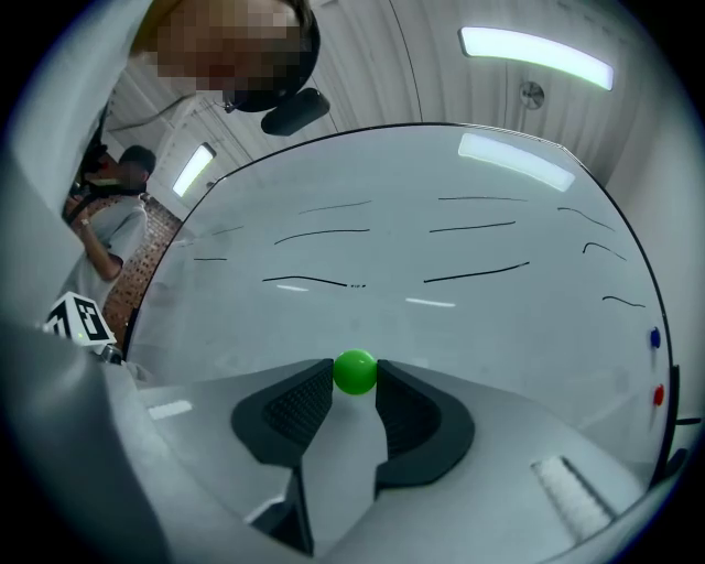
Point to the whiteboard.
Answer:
[441,220]

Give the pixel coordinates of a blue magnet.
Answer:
[654, 338]

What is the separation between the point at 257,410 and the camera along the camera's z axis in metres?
0.048

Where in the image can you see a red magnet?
(659, 394)

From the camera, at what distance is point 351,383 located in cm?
9.8

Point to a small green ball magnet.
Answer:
(355, 370)

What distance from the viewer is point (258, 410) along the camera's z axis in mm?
48

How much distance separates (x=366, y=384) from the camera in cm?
9.7
